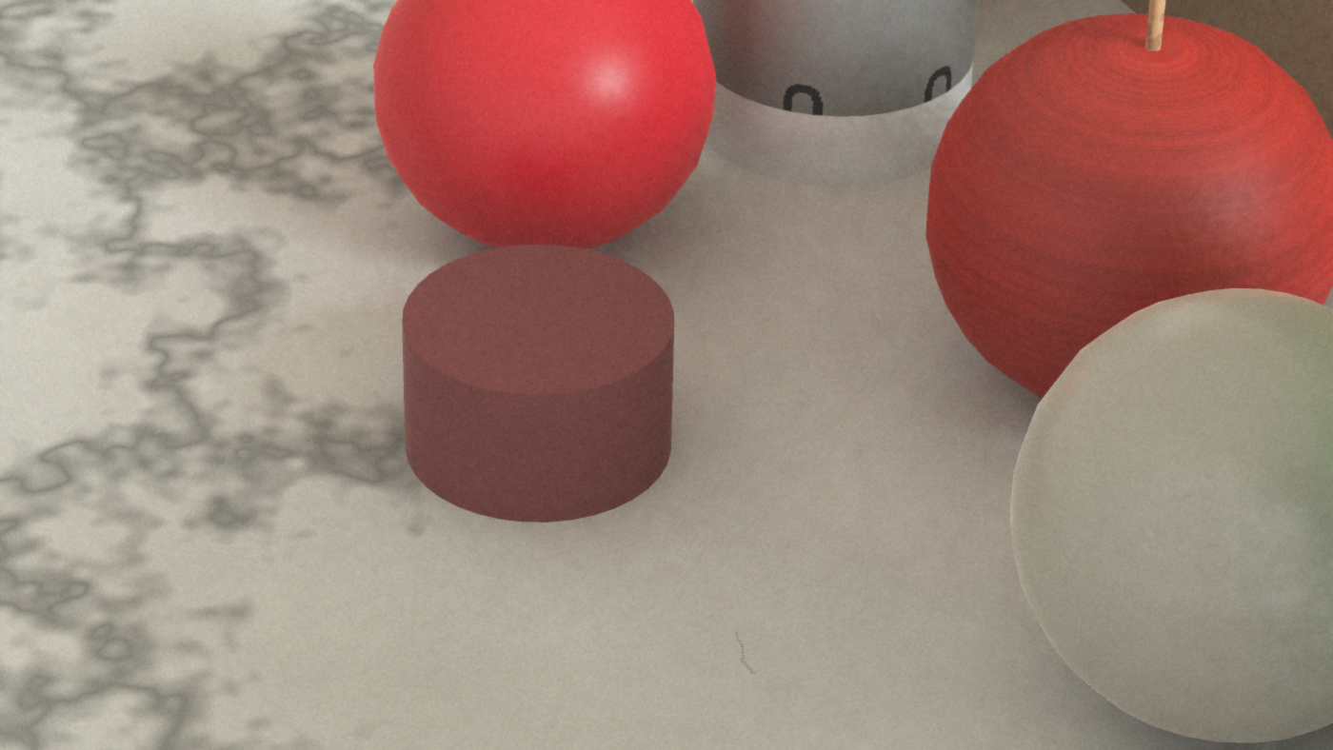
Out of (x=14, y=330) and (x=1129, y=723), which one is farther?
(x=14, y=330)

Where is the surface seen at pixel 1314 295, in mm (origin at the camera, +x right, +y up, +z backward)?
(105, 13, -609)

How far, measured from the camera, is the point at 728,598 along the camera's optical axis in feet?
1.933

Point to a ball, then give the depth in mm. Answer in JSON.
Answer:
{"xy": [1190, 515], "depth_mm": 522}

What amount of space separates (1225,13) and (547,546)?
19.8 cm

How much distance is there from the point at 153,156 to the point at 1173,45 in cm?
19.8

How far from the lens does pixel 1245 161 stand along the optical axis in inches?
23.41

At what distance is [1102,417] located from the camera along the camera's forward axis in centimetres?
53.3

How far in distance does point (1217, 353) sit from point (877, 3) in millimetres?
159

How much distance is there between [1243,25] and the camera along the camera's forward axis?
713mm

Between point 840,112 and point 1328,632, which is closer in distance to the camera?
point 1328,632

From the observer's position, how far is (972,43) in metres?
0.696

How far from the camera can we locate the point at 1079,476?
53.3 cm

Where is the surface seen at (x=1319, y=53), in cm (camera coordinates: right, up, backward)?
(12.0, 5.9, -69.1)

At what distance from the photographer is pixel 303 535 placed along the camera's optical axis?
60.0 centimetres

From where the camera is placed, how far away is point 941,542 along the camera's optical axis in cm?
60.2

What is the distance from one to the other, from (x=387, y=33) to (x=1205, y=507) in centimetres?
19.7

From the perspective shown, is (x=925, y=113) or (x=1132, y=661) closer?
(x=1132, y=661)
